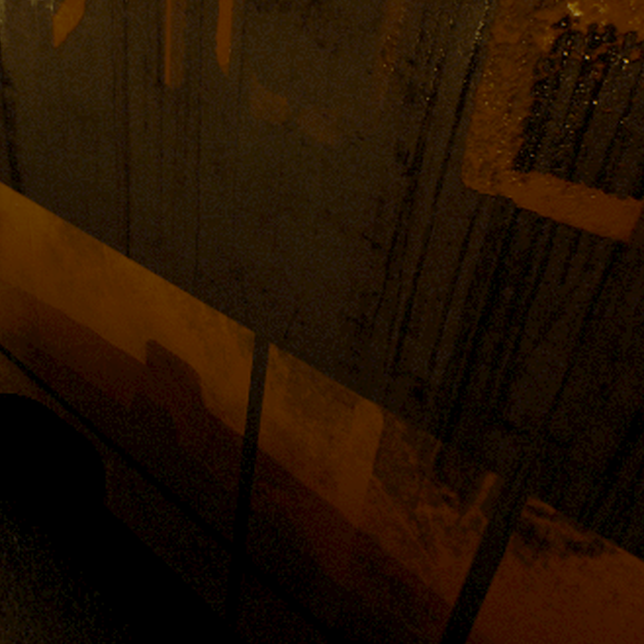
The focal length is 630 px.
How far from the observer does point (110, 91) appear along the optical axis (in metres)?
1.86

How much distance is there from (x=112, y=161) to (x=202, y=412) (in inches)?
37.4

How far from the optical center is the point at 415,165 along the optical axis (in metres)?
1.40

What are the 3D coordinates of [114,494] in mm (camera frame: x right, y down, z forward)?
(-1004, 806, 3024)

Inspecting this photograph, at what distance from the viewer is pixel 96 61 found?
1839mm

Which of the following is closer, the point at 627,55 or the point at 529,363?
the point at 627,55

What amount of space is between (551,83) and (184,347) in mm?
1463

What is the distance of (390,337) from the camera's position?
1652 mm

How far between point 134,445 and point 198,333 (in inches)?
34.0

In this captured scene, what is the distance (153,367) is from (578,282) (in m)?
1.57

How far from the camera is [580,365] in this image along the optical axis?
140 centimetres

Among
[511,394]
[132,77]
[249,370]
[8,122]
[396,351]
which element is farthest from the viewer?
[8,122]

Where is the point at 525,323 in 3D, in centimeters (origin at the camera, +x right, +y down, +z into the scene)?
(42, -1, 143)

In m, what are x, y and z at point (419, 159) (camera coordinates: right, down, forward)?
(0.21, -0.36, 1.38)

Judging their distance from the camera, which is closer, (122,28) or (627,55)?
(627,55)

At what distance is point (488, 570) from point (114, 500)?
1.90 meters

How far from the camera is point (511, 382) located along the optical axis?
4.96ft

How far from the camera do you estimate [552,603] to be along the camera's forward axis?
5.67 ft

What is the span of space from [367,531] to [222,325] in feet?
2.46

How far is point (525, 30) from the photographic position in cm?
115

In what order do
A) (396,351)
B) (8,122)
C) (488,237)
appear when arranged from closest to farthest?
(488,237)
(396,351)
(8,122)

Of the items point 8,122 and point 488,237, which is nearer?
point 488,237

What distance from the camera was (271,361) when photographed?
1.96 meters
